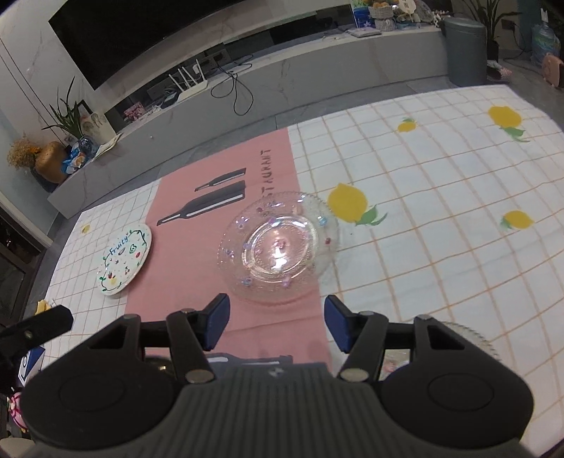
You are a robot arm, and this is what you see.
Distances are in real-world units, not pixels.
Operator: How much is the distance from pixel x=167, y=147 to pixel x=301, y=89?
Robot: about 0.87 meters
Operator: Less than 0.8 meters from the camera: is that where pixel x=358, y=66 is? Yes or no?
Robot: no
Operator: Say the depth of pixel x=256, y=343.
Robot: about 0.26 meters
Operator: From the camera, how far is pixel x=301, y=89?
Robot: about 1.28 meters
Operator: Which one is closer up, pixel x=167, y=147 or pixel x=123, y=223?
Robot: pixel x=123, y=223
Operator: Estimate the distance from the camera to pixel x=212, y=48.
Robot: about 1.25 meters
Operator: please estimate depth for pixel x=161, y=166
Robot: about 1.56 meters
